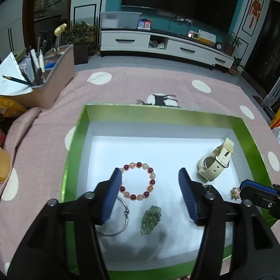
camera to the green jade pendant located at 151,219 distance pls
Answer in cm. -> About 14.6 centimetres
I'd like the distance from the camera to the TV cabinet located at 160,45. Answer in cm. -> About 140.5 centimetres
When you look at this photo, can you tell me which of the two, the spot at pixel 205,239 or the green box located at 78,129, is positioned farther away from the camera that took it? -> The green box located at 78,129
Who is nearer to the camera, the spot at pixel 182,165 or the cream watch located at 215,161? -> The cream watch located at 215,161
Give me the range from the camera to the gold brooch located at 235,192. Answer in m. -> About 0.173 metres
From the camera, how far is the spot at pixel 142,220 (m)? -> About 0.150 metres
